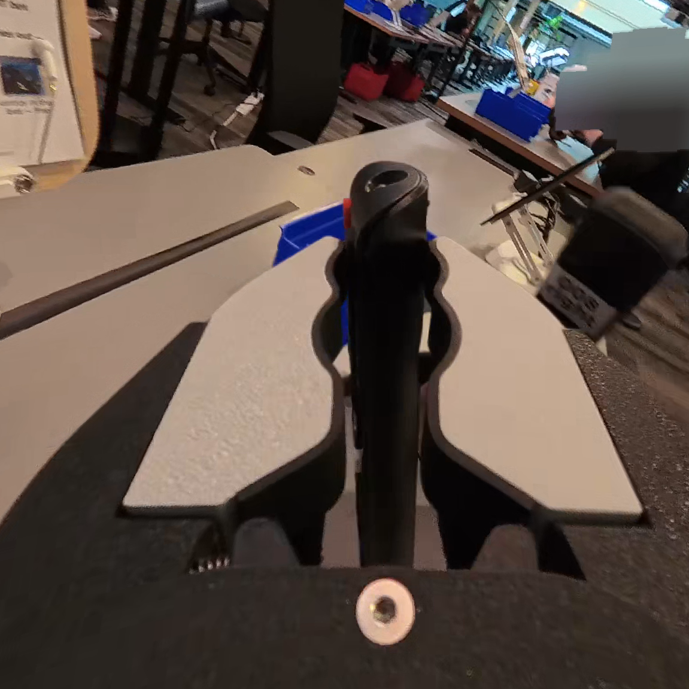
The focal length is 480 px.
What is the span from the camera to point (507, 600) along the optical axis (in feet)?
0.176

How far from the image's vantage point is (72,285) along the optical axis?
46.0 cm

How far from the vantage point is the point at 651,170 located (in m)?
1.733

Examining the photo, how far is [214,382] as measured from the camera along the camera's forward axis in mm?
85

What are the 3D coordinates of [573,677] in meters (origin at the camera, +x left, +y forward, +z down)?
(-0.022, 0.049, 0.030)

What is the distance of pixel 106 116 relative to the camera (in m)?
1.879

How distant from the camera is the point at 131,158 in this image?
6.243 feet

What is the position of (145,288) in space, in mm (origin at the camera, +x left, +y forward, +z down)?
(192, 491, -61)

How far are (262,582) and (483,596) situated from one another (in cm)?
2.4

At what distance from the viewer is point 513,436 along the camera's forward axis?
74mm

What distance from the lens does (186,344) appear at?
0.092 metres

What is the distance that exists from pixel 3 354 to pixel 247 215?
35.6 cm

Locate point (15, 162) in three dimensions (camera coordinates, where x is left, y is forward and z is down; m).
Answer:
(0.207, 0.314, -0.120)

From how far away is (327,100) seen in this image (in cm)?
155.9
